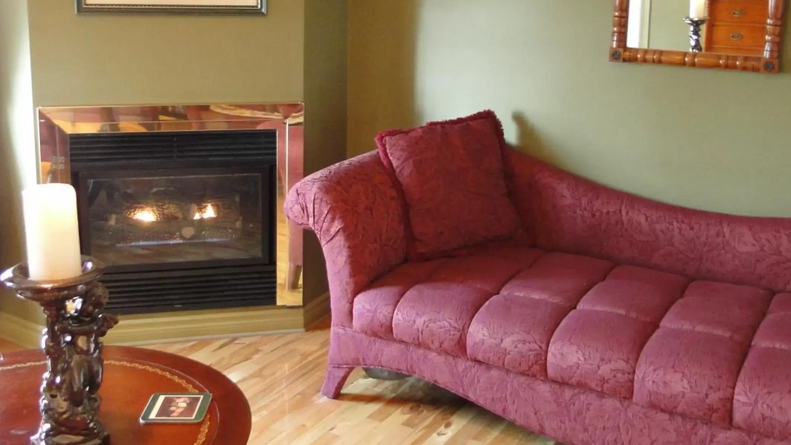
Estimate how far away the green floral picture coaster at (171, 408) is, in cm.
174.2
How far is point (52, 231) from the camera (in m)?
1.48
